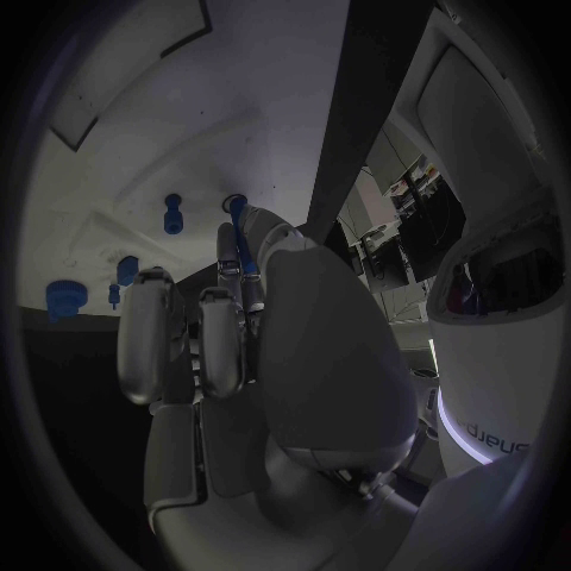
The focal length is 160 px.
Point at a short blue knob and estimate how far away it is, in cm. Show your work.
Pixel: (175, 214)
Opposite edges: (173, 194), (173, 234)
Span in pixels = 234 - 194 = 40 px
Actual span ~ 2.4 cm
Distance from the camera = focal length * actual span / span in pixels = 160 * 2.4 / 40 = 9.6 cm
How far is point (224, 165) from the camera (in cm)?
9.1
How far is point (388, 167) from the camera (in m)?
0.734
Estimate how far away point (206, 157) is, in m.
0.079
